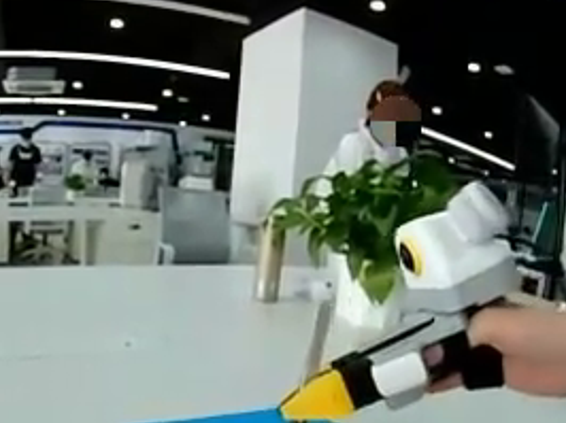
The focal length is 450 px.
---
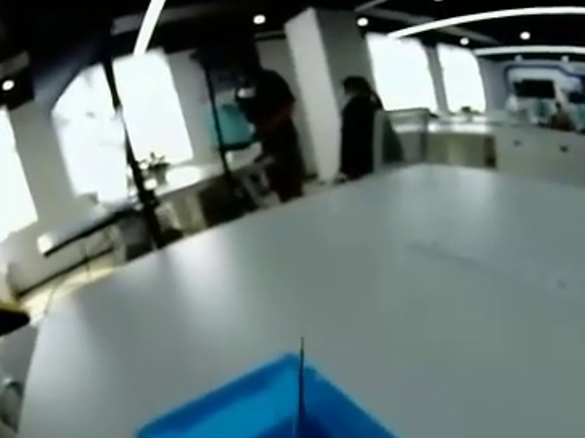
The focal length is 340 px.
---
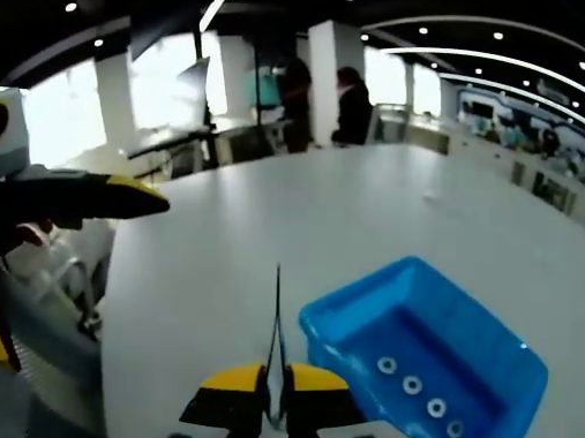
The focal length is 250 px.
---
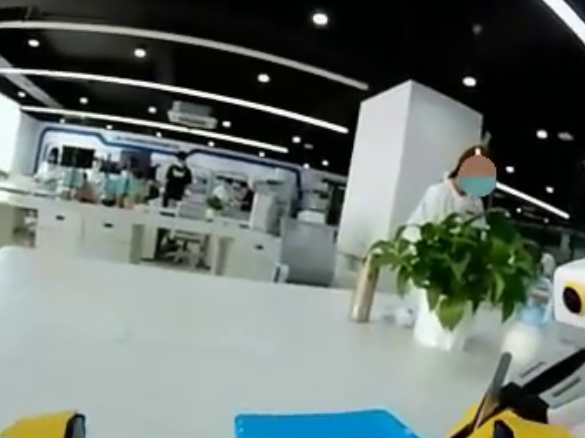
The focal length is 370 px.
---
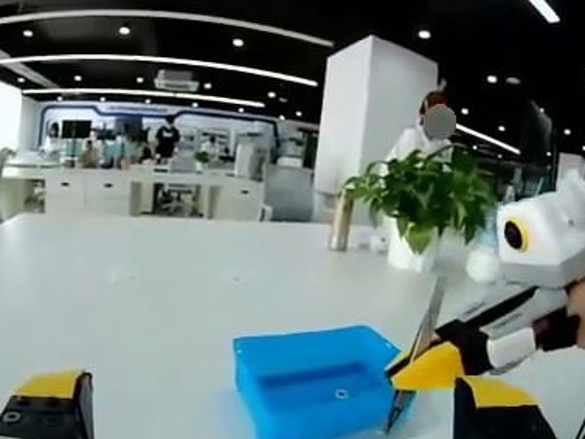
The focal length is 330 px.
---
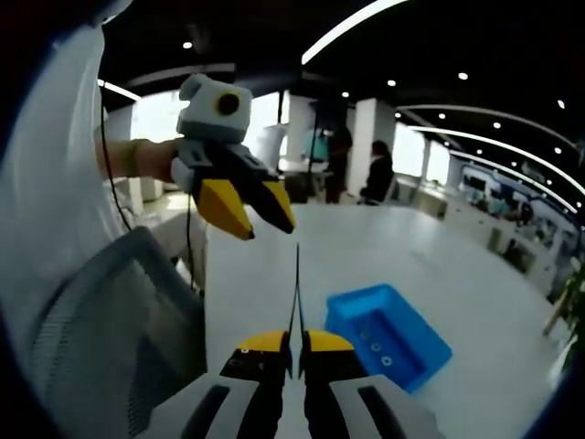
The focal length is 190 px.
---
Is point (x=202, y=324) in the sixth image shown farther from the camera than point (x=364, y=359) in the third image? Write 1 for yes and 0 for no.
1
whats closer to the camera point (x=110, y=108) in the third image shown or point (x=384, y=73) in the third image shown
Point (x=110, y=108) in the third image shown
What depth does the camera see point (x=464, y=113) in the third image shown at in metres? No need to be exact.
3.5 metres
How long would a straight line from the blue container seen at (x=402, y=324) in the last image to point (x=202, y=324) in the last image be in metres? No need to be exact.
0.3 metres
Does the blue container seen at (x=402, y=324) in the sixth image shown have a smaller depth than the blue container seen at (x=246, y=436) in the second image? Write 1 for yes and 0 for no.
0
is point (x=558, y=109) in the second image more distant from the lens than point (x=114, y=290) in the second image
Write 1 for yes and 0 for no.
1
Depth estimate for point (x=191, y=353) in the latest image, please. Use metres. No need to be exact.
0.2 metres
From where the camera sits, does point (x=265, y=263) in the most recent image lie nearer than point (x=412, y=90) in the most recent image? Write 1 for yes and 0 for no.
1
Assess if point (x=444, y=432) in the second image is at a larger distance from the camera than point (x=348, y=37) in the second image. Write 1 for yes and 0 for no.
0
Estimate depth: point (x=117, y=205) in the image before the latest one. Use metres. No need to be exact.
2.3 metres
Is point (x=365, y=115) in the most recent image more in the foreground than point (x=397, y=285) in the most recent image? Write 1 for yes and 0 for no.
0
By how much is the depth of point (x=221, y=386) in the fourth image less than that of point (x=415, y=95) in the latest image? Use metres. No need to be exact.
1.8 metres
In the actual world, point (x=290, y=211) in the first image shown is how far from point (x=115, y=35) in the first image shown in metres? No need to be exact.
4.0 metres
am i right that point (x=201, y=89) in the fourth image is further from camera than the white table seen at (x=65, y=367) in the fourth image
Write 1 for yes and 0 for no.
1
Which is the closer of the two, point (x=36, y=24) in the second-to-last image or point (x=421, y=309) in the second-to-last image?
Point (x=421, y=309) in the second-to-last image
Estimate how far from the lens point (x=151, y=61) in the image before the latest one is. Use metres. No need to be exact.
4.1 metres
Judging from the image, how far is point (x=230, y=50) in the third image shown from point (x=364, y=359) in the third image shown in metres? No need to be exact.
4.2 metres
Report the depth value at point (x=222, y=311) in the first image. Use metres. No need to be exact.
0.8 metres
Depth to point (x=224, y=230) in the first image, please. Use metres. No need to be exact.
2.8 metres
